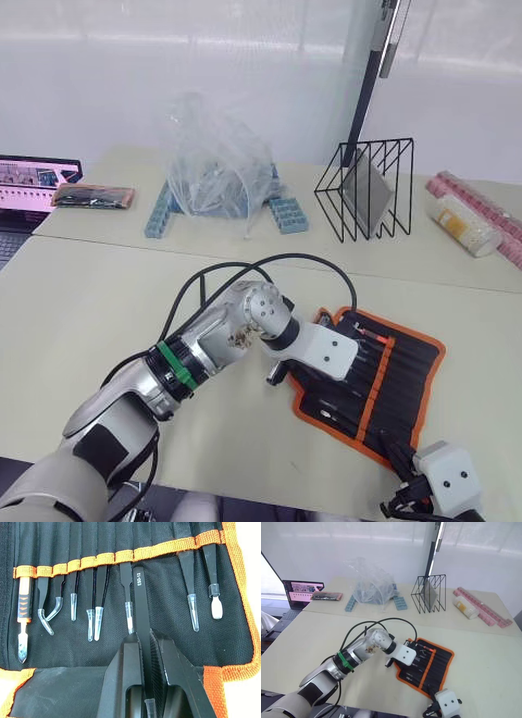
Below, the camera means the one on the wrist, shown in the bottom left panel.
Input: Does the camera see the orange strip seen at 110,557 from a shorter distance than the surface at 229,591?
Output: No.
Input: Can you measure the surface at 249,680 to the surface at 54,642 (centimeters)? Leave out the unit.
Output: 14.2
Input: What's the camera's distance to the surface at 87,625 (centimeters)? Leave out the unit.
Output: 13.2
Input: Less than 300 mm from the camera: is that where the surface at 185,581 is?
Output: Yes.
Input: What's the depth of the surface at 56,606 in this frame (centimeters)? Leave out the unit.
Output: 14.1
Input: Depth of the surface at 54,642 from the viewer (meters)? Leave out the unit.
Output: 0.137
